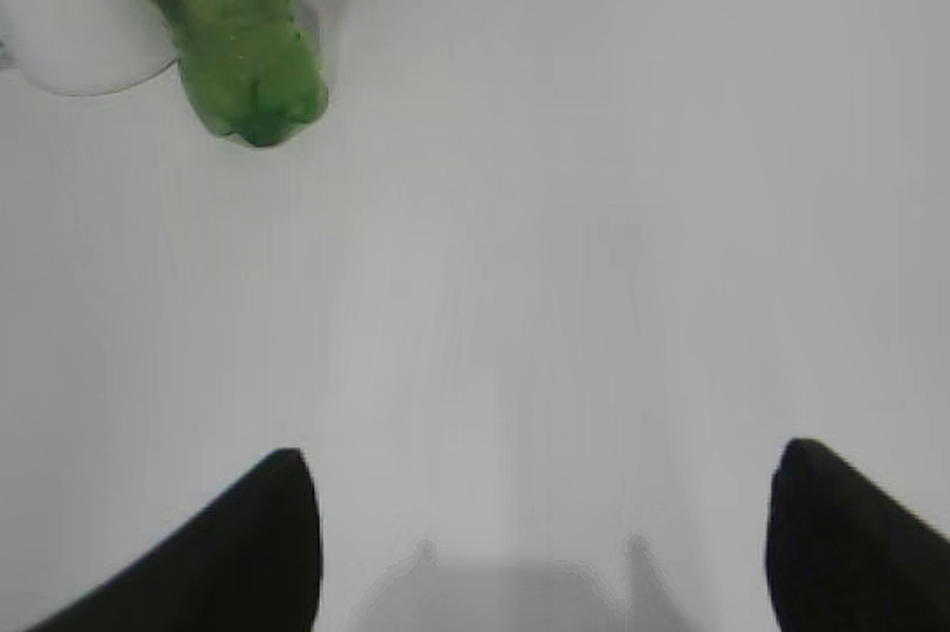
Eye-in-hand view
Measuring horizontal pixel position from the image's left edge, is the bottle @ (255, 85) nearer to that edge than the white mug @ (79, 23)?
=> no
Is it wrong to say the white mug isn't to the right of the bottle @ (255, 85)?
=> no
